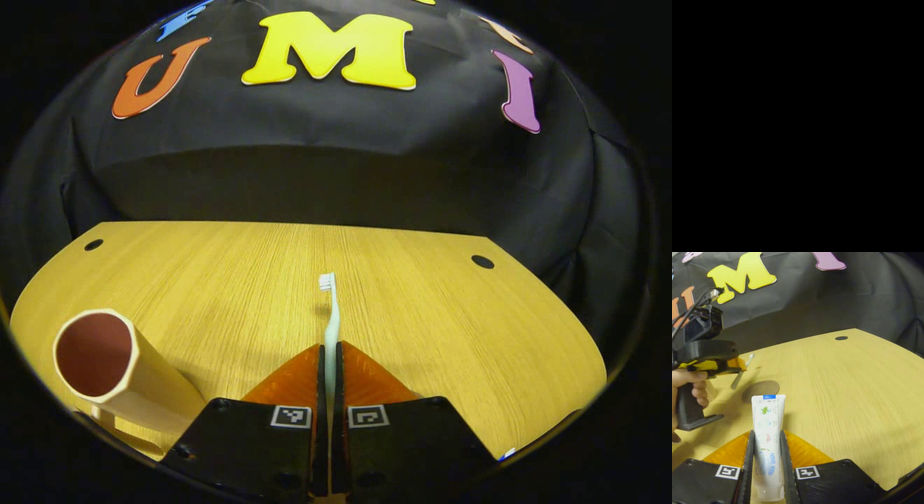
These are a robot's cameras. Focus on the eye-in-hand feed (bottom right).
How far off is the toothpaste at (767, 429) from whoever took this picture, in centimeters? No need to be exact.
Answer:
It's 13 centimeters away.
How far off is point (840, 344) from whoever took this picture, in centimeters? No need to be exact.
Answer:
It's 45 centimeters away.
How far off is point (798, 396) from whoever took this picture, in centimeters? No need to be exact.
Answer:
It's 25 centimeters away.
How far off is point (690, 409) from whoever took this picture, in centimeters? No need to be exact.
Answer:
It's 13 centimeters away.
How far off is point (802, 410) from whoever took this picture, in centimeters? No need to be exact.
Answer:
It's 22 centimeters away.
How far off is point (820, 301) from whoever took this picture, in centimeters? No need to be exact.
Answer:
It's 53 centimeters away.
